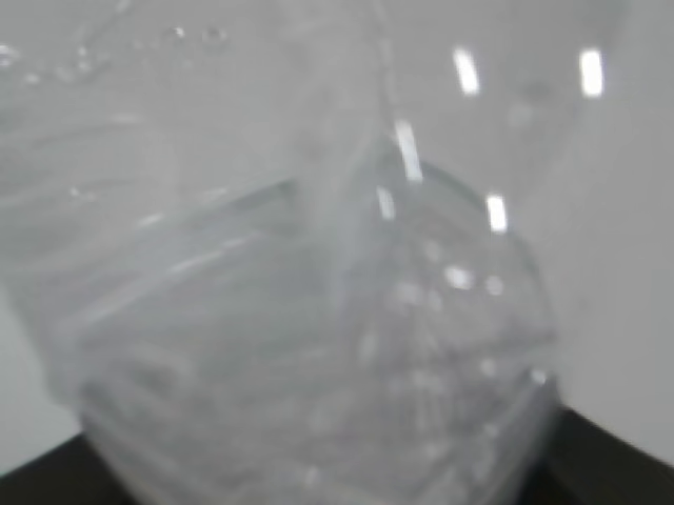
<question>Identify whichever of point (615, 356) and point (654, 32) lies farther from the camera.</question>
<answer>point (654, 32)</answer>
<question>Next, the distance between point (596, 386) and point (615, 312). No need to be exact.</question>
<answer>37 millimetres</answer>
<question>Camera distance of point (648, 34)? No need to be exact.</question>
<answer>288 millimetres</answer>
